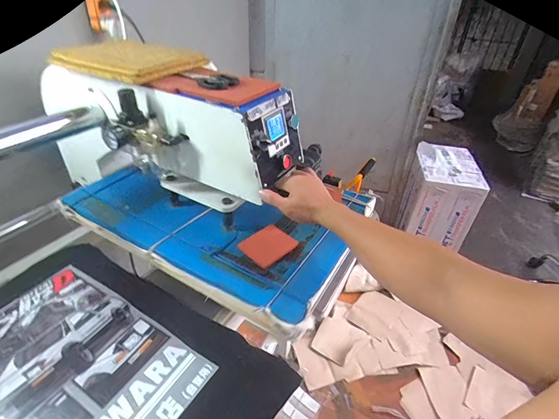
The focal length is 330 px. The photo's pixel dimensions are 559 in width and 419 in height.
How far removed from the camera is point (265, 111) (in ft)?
1.85

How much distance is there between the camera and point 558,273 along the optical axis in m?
2.25

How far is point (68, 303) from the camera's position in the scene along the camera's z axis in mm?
667

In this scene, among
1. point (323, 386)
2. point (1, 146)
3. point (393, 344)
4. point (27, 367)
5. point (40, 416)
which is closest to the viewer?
point (40, 416)

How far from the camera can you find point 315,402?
1.42m

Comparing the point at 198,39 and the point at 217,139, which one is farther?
the point at 198,39

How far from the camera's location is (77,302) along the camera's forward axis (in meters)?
0.67

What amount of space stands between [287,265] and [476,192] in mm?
1502

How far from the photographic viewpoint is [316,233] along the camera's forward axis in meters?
0.68

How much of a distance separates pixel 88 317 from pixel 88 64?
1.619 feet

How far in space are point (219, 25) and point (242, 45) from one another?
0.15 metres

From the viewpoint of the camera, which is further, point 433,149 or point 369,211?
point 433,149

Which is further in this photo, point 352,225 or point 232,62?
point 232,62

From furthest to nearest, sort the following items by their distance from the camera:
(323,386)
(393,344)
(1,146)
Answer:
1. (393,344)
2. (323,386)
3. (1,146)

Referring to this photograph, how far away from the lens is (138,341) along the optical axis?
0.61 meters

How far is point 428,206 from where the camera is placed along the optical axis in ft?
6.06

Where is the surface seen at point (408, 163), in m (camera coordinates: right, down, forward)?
(0.729, -0.261, 1.841)

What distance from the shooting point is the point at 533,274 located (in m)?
2.27

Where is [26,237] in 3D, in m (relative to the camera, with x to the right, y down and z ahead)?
(-0.639, 0.070, 0.822)

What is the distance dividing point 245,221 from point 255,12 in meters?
1.41

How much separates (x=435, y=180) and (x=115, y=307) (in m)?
1.60

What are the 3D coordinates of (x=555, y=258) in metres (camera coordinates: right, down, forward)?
(1.874, 0.336, 2.209)

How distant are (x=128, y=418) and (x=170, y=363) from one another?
98 millimetres
